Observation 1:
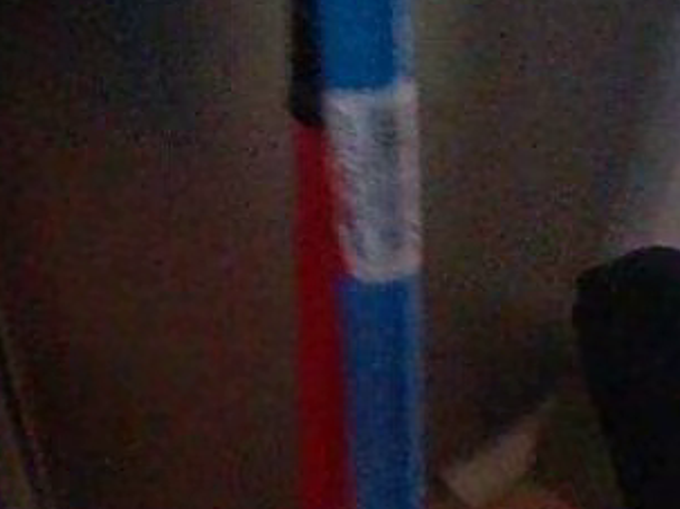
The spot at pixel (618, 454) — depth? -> Approx. 10cm
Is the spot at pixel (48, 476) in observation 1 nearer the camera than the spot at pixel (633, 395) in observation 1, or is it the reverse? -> The spot at pixel (633, 395) in observation 1
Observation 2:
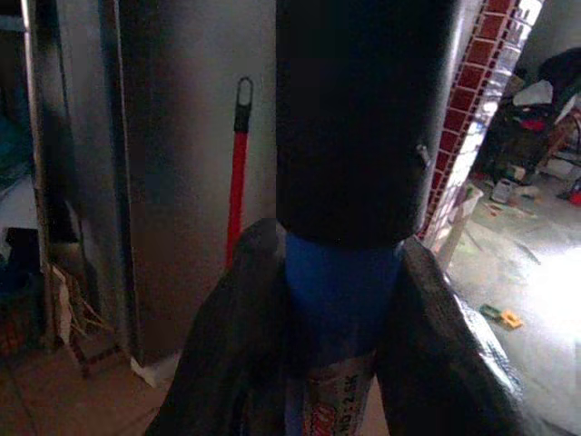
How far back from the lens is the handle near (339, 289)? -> Approx. 6cm
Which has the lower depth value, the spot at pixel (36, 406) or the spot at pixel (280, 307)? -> The spot at pixel (280, 307)
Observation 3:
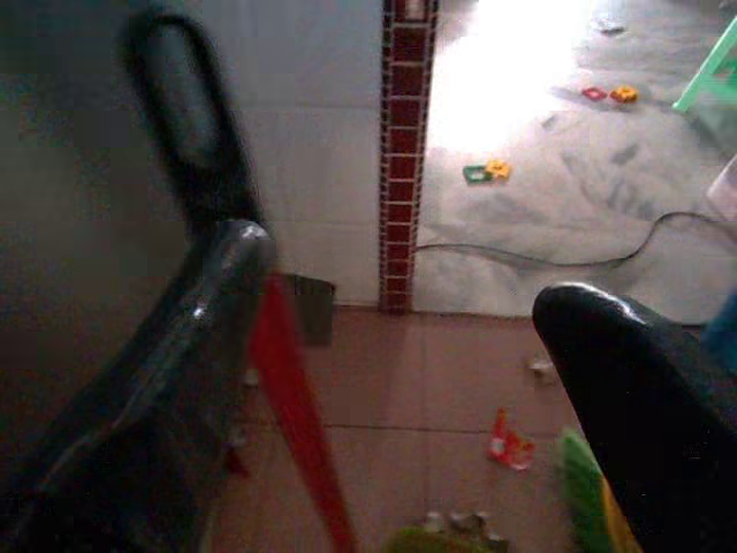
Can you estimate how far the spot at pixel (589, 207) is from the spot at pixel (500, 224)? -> Approx. 27cm
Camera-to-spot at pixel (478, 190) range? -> Approx. 135cm
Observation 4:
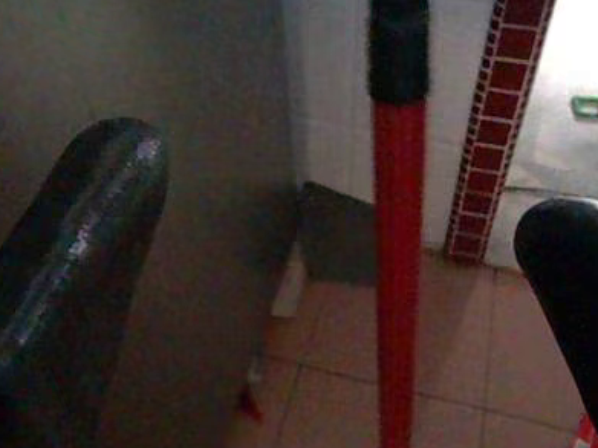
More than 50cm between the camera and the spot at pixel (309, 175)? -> Yes
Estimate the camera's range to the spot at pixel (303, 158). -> Approx. 107cm
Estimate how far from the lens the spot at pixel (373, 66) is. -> Approx. 21cm
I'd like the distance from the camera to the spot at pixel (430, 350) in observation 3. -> Approx. 101cm
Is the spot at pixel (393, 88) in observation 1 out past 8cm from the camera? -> Yes
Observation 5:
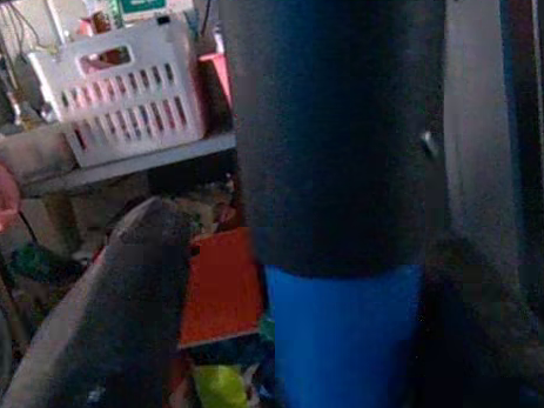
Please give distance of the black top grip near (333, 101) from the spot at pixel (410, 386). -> Approx. 5cm
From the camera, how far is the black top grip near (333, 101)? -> Approx. 6cm
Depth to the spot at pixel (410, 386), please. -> Approx. 7cm
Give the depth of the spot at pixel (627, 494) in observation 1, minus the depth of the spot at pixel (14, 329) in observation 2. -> -79cm
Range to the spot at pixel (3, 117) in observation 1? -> Approx. 43cm
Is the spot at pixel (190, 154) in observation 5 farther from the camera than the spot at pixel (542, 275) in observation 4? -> Yes
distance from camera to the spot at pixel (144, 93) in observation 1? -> Approx. 48cm
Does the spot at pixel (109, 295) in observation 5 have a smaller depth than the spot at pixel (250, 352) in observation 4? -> Yes
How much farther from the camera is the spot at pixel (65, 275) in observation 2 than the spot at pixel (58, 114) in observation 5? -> 15cm
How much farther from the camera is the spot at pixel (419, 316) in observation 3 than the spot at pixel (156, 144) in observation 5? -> 28cm
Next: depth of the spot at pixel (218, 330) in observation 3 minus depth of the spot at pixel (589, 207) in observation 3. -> Approx. -123cm
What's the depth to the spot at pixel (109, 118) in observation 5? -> Approx. 76cm
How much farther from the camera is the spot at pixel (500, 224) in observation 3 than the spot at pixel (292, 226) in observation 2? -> 120cm
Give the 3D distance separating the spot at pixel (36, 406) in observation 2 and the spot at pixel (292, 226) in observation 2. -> Approx. 112cm
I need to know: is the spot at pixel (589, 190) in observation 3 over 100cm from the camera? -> Yes
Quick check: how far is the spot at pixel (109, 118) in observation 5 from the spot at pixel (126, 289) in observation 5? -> Approx. 76cm
